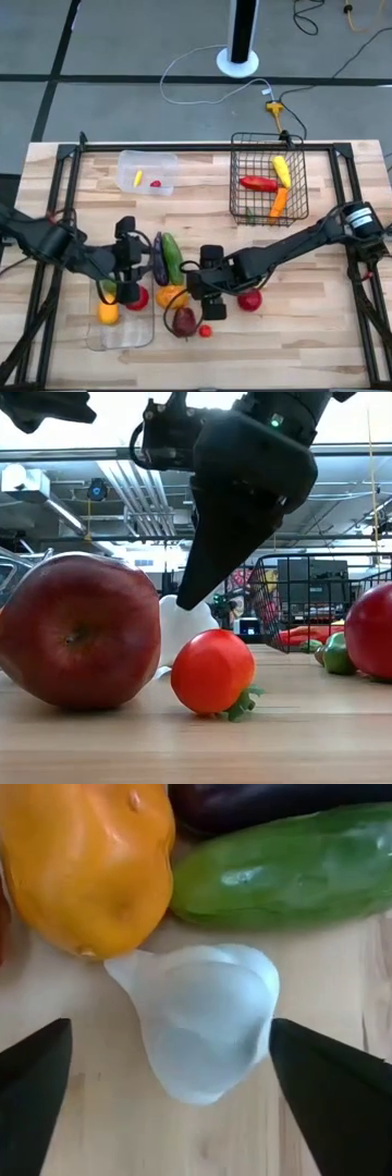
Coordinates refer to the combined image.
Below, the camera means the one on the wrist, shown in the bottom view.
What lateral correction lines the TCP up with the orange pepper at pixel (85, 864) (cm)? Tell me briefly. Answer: 2.8cm left.
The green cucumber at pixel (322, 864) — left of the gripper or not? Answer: no
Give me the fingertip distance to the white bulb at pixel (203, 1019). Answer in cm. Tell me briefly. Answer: My estimate: 0.9cm.
